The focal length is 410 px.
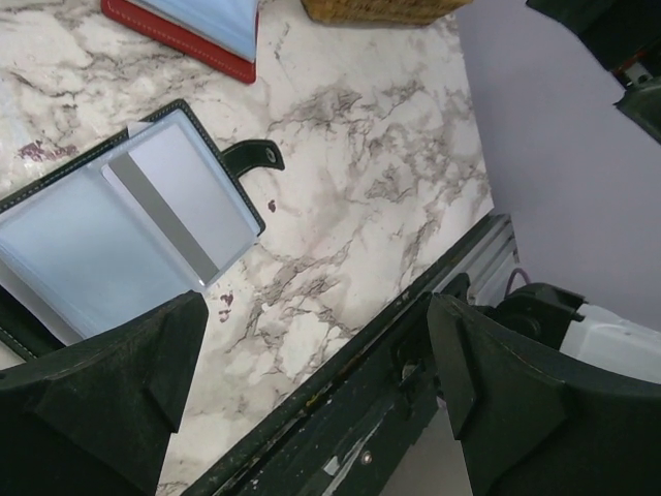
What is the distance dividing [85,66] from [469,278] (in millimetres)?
496

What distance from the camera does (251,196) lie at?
296mm

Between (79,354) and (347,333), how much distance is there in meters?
0.295

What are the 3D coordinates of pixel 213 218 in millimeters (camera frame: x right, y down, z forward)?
(-77, -22, 257)

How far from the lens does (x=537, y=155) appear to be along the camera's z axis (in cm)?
62.7

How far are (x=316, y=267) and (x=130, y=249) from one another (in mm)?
158

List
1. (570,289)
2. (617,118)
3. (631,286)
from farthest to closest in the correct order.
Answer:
(570,289) → (631,286) → (617,118)

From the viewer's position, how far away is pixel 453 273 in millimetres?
544

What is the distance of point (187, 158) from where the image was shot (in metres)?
0.246

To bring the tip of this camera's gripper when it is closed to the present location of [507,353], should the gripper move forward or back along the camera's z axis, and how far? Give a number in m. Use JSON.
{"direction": "back", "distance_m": 0.060}

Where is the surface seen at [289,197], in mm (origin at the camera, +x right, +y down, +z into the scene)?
(-35, -44, 324)

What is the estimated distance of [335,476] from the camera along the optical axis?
345 mm

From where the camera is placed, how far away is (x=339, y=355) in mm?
362

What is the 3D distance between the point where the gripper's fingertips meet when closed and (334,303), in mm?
211

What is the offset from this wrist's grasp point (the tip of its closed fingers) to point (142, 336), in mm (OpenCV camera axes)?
(-42, 2, -47)

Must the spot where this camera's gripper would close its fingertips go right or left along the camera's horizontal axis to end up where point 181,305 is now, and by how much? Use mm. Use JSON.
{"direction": "left", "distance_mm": 42}

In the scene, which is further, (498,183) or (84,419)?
(498,183)

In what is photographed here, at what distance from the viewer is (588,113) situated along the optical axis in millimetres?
567

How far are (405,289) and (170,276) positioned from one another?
27.8 centimetres

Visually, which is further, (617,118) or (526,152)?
(526,152)

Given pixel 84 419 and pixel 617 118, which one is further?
pixel 617 118

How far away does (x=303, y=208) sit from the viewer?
13.20 inches

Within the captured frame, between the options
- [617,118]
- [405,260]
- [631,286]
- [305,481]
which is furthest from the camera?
[631,286]

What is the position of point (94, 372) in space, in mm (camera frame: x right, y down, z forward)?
(-49, 24, 82)

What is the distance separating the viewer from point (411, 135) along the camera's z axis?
477 millimetres

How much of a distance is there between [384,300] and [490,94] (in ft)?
1.349

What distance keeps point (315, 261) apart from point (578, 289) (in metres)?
0.547
